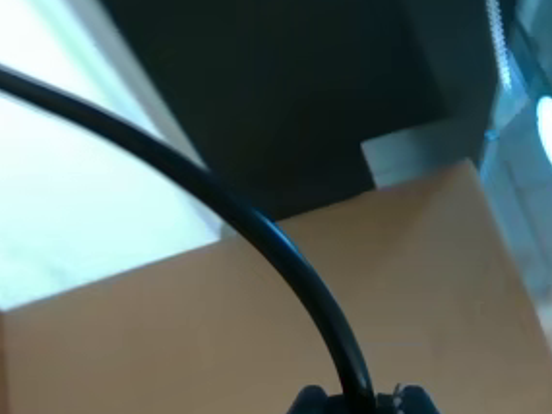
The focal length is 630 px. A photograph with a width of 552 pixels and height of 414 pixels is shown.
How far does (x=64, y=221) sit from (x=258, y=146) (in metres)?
0.276

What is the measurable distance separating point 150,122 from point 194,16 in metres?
0.123

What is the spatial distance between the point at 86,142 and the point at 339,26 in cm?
31.8

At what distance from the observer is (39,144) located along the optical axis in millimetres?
673

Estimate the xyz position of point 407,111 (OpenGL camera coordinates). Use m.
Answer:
(0.205, 0.148, -0.956)

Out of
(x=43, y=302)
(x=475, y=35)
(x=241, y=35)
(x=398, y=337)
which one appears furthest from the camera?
(x=43, y=302)

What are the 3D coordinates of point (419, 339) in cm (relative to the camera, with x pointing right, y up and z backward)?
(20.2, -18.6, -86.6)

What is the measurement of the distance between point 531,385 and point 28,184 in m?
0.668

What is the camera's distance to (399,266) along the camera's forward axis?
2.991 feet

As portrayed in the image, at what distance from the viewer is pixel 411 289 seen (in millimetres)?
895

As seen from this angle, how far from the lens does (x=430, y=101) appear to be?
947 mm

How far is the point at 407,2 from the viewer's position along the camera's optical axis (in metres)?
0.741

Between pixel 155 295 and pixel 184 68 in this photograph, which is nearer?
pixel 184 68

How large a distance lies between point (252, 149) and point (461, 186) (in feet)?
1.047

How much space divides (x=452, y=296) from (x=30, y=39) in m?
0.619

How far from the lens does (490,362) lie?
0.826m

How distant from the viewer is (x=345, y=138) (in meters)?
0.980

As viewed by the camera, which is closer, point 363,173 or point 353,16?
point 353,16

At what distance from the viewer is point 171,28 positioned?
2.273 feet

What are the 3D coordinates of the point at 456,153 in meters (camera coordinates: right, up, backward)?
(0.294, 0.087, -0.997)

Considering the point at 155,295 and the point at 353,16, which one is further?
the point at 155,295

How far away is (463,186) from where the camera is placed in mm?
932

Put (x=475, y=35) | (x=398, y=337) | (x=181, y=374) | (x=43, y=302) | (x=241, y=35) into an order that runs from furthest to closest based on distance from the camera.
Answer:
(x=43, y=302) → (x=181, y=374) → (x=398, y=337) → (x=475, y=35) → (x=241, y=35)
